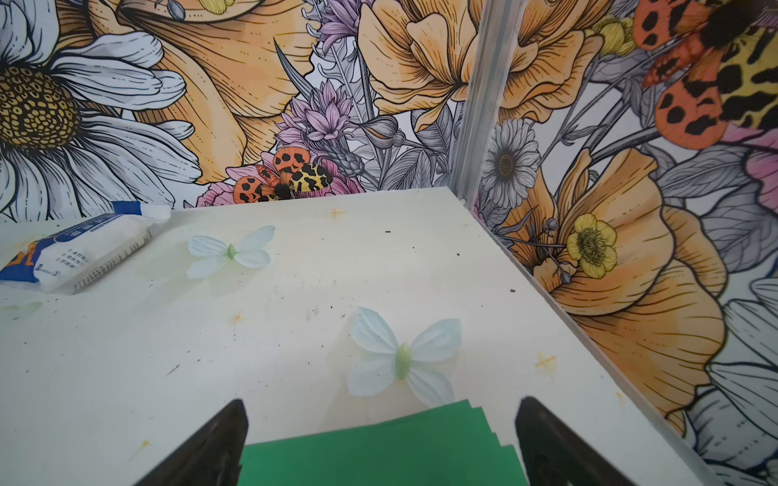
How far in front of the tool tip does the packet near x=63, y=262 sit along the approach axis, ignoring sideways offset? Only counting the approach direction, the packet near x=63, y=262 is forward of the fingertip plane by 16.8 cm.
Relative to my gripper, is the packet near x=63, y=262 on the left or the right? Relative to the gripper, the packet near x=63, y=262 is on the left.
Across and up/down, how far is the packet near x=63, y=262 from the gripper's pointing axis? To line the gripper up with the packet near x=63, y=262 in its own frame, it should move 31.2 cm left and 3.7 cm down.
